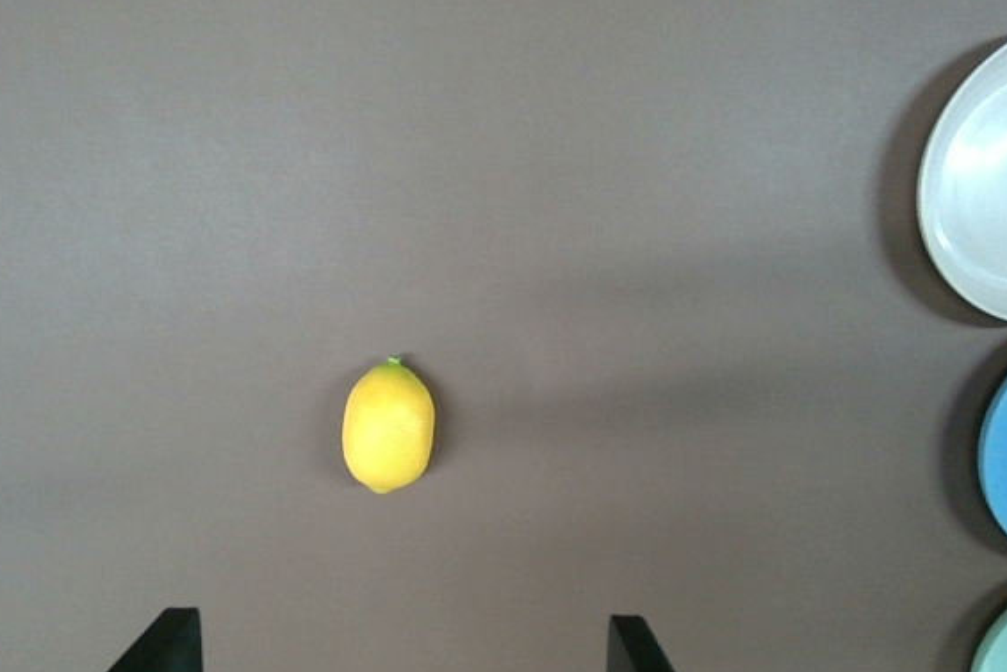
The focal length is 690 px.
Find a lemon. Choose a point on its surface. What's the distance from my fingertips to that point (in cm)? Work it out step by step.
Where the fingertips would meet: at (406, 648), depth ~ 16.4 cm
Lemon: at (391, 414), depth ~ 44.9 cm
Ahead = object depth - fingertip depth = 44.9 - 16.4 = 28.5 cm
Right of the fingertips ~ -2.7 cm
Down from the fingertips ~ -4.5 cm
Distance = sqrt(ahead**2 + right**2 + down**2) = sqrt(28.5**2 + (-2.7)**2 + (-4.5)**2) = 29.0 cm
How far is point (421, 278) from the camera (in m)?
0.487
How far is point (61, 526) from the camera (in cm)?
52.2
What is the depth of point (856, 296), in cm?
49.4
